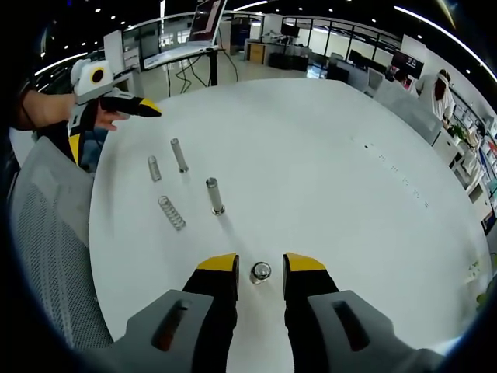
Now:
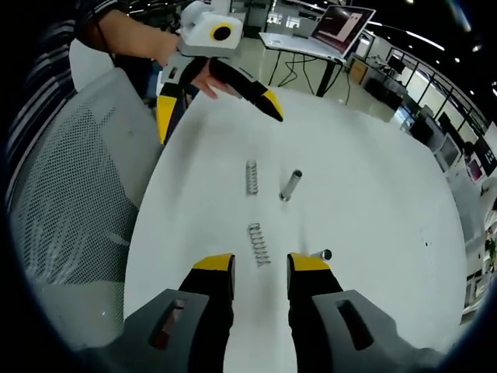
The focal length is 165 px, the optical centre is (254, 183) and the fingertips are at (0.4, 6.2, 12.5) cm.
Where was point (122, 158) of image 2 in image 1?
[68, 213]
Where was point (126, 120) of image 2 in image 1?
[63, 179]
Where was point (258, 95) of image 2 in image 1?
[137, 106]
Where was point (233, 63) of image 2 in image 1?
[115, 93]
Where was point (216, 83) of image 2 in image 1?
[111, 116]
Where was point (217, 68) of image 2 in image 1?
[103, 103]
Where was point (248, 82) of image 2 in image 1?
[128, 101]
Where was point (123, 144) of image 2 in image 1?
[66, 202]
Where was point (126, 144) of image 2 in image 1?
[68, 200]
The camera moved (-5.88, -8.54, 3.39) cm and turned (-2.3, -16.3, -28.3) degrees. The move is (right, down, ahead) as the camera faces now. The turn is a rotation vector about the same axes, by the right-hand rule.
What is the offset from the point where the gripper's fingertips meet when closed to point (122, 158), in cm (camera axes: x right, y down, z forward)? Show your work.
Match in image 1: (68, 213)
Lens distortion: too large to triangulate
Depth ≈ 18.1 cm
Right of the camera ≈ -19.4 cm
Down from the camera ≈ -3.7 cm
From the fingertips = (right, down, depth) − fingertips = (-19.4, -3.7, 18.1) − (0.4, 6.2, 12.5) = (-19.8, -9.9, 5.6) cm
Between the fingers? no
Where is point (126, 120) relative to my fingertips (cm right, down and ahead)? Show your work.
Match in image 1: (63, 179)
Lens distortion: too large to triangulate
Depth ≈ 18.0 cm
Right of the camera ≈ -19.4 cm
Down from the camera ≈ -9.5 cm
From the fingertips = (right, down, depth) − fingertips = (-19.4, -9.5, 18.0) − (0.4, 6.2, 12.5) = (-19.8, -15.7, 5.5) cm
Between the fingers? no
